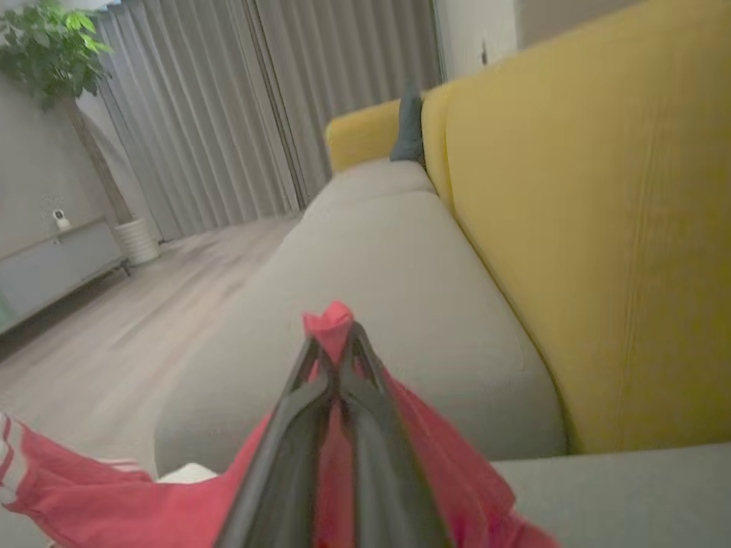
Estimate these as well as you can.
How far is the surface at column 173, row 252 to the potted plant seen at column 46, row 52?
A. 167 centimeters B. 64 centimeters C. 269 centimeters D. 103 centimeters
A.
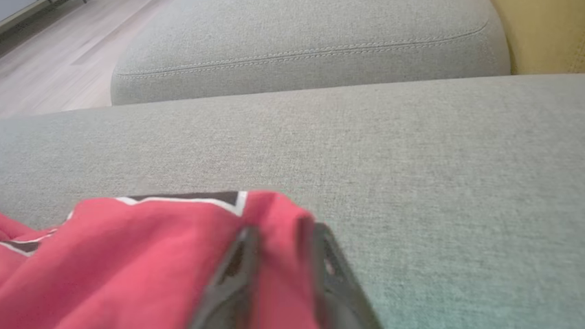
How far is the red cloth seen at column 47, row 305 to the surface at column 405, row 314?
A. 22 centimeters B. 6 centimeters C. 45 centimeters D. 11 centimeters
D.
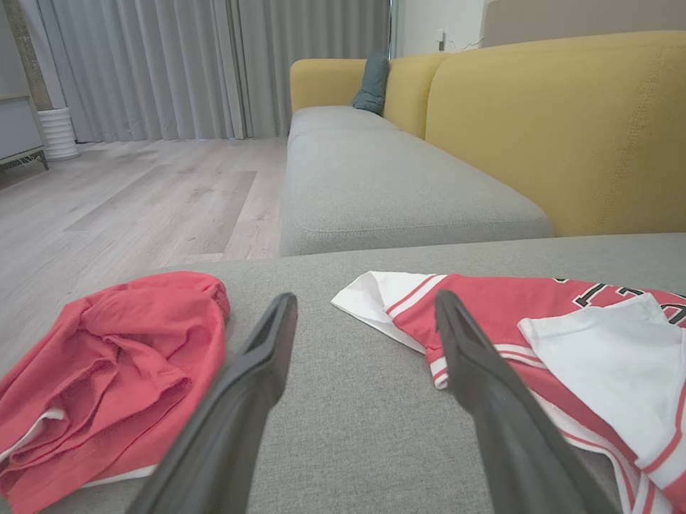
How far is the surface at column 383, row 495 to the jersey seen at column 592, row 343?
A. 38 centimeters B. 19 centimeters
B.
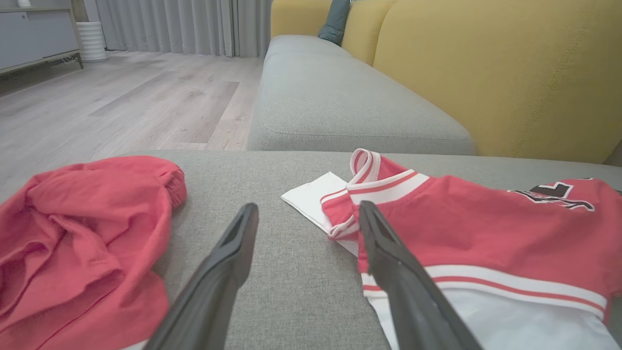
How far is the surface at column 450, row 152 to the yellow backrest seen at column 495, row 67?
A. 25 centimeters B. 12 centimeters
A.
